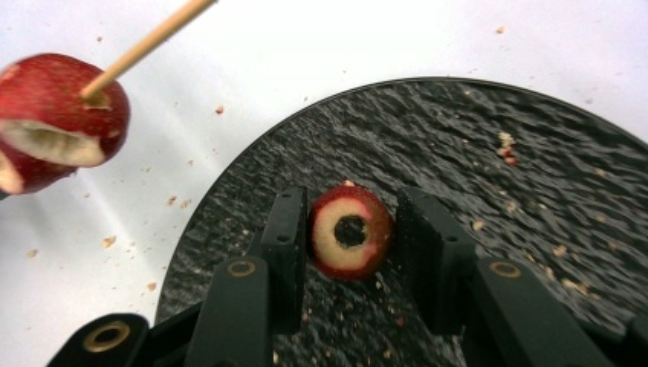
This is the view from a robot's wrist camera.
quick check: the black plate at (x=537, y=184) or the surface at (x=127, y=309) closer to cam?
The black plate at (x=537, y=184).

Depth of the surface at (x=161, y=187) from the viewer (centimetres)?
17.6 centimetres.

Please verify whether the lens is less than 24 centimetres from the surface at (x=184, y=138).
Yes.

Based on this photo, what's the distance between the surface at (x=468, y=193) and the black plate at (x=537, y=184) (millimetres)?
24 millimetres.

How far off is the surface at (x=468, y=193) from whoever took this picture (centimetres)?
12.9 centimetres.

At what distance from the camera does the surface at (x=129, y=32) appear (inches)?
8.1 inches.

